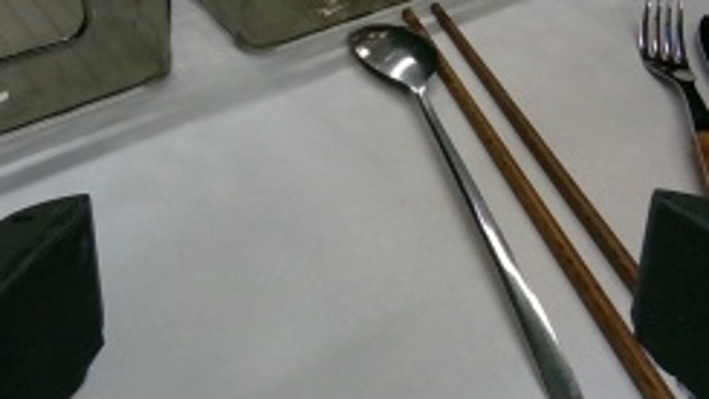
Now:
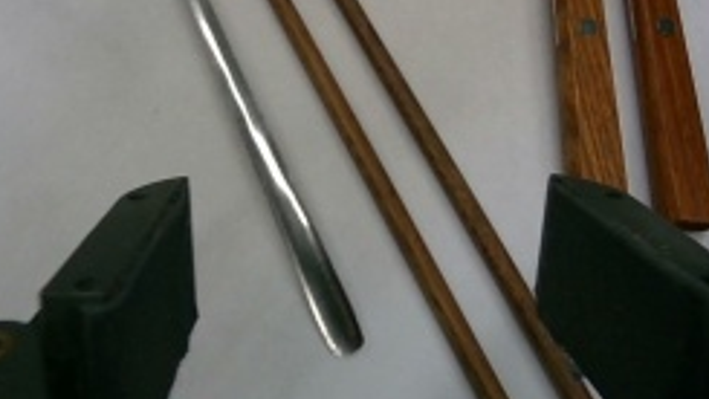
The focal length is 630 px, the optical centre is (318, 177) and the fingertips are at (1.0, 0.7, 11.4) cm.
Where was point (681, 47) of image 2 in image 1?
out of view
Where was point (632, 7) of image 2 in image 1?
out of view
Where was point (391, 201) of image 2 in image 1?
[598, 294]
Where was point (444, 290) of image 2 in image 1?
[653, 372]
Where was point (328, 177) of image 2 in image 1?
[541, 270]
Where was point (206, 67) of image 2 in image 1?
[444, 178]
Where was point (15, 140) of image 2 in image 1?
[294, 199]
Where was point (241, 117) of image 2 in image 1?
[475, 213]
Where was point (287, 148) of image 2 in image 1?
[510, 242]
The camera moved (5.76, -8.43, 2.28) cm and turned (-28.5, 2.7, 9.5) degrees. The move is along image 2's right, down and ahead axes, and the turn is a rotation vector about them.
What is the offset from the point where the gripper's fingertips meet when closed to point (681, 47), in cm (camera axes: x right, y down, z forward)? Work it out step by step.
Same point in image 1: out of view, so can't triangulate
Estimated depth ≈ 18.9 cm
Right of the camera = (x − centre x) × depth ÷ focal length = (681 − 318) × 18.9 ÷ 630 = 10.9 cm
Down from the camera = (y − centre y) × depth ÷ focal length = (47 − 177) × 18.9 ÷ 630 = -3.9 cm
From the fingertips = (right, down, depth) − fingertips = (10.9, -3.9, 18.9) − (1.0, 0.7, 11.4) = (9.9, -4.6, 7.5) cm
Between the fingers? no
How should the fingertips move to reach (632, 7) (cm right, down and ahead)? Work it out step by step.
Same point in image 1: out of view, so can't triangulate
Estimated depth ≈ 19.5 cm
Right of the camera = (x − centre x) × depth ÷ focal length = (632 − 318) × 19.5 ÷ 630 = 9.7 cm
Down from the camera = (y − centre y) × depth ÷ focal length = (7 − 177) × 19.5 ÷ 630 = -5.3 cm
From the fingertips = (right, down, depth) − fingertips = (9.7, -5.3, 19.5) − (1.0, 0.7, 11.4) = (8.7, -6.0, 8.1) cm
Between the fingers? no
